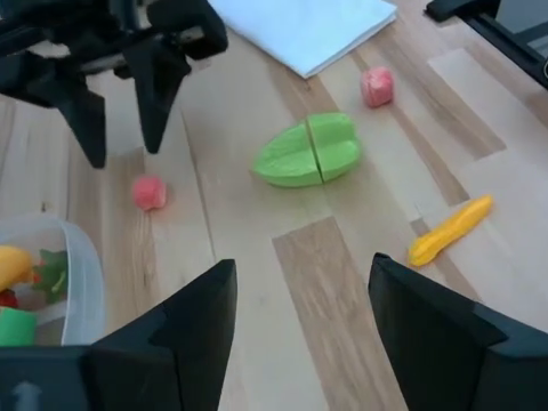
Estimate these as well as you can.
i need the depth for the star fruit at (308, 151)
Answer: about 25.2cm
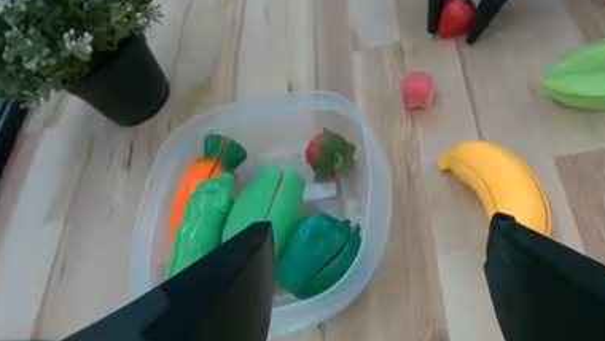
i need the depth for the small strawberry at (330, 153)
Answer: about 35.8cm
